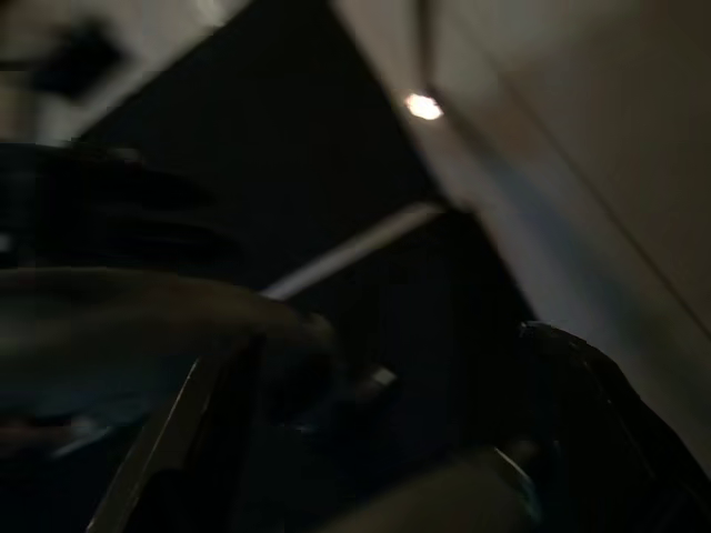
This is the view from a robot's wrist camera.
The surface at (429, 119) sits ninety-four centimetres from the camera.
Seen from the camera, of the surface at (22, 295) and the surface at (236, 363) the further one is the surface at (22, 295).
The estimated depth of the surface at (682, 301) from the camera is sixty-three centimetres.
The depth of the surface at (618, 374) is eight centimetres.
